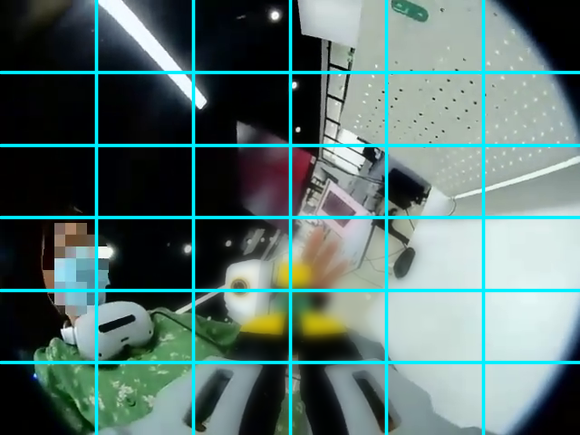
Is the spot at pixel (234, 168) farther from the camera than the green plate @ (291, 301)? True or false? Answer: True
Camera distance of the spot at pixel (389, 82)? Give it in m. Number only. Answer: 0.22
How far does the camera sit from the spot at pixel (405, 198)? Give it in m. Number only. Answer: 2.27
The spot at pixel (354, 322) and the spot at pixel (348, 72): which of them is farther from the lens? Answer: spot at pixel (348, 72)
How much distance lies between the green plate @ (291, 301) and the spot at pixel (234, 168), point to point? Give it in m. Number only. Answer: 3.68
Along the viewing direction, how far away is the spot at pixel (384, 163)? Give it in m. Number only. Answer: 2.28
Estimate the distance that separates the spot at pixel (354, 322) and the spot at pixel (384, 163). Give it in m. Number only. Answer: 2.18
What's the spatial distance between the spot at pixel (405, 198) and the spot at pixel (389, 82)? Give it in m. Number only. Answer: 2.47
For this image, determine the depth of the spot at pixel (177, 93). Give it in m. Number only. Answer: 1.56
